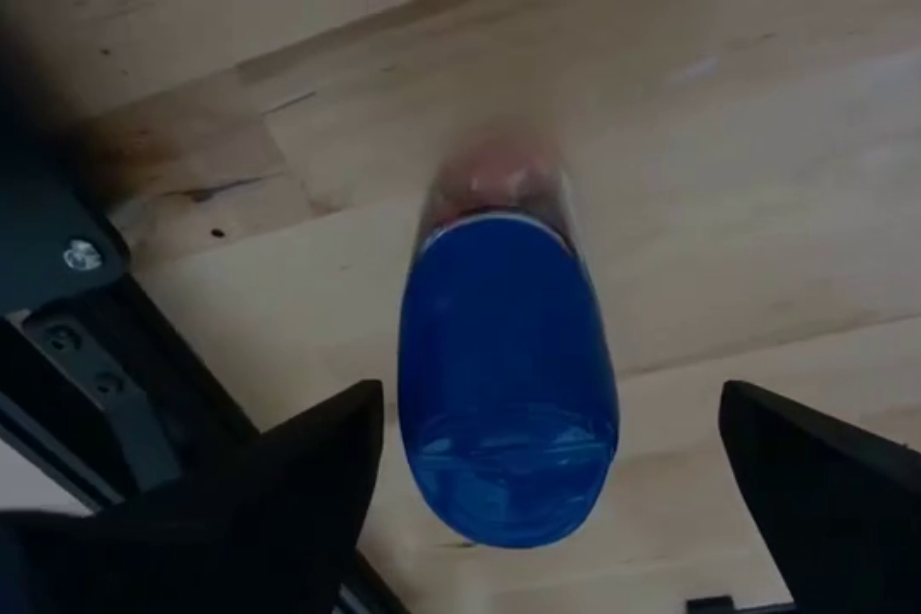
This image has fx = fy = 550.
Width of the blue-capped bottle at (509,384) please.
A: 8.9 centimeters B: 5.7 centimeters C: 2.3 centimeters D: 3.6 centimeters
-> D
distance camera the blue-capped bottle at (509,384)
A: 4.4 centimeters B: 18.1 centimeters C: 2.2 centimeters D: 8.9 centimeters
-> D
